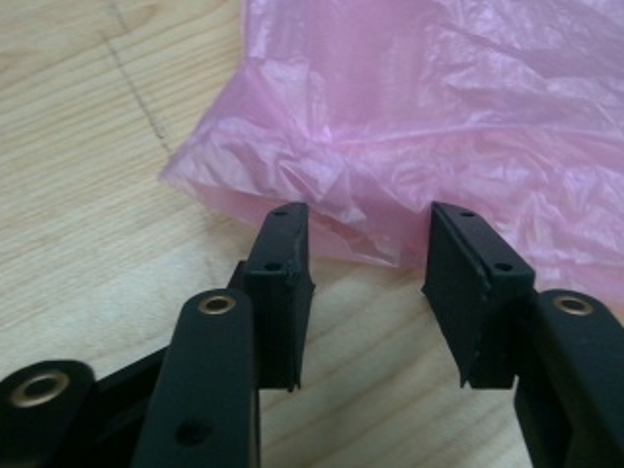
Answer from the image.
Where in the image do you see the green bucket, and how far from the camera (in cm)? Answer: I can't spot any green bucket.
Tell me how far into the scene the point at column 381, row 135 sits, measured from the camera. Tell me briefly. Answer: The point at column 381, row 135 sits about 12.3 cm away.
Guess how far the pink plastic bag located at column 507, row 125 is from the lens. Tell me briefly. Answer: Maybe 12.4 cm.
